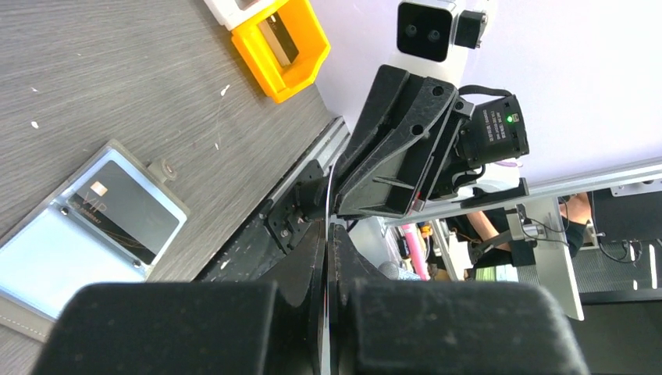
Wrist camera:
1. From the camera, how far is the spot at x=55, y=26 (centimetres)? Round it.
29 centimetres.
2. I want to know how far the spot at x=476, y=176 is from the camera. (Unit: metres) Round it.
0.39 metres.
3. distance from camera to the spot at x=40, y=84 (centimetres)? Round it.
27 centimetres.
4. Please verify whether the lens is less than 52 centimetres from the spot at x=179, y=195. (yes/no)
Yes.
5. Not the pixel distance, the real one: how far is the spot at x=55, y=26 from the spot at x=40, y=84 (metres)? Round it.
0.06 metres.
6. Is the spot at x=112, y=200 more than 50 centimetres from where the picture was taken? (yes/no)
No.
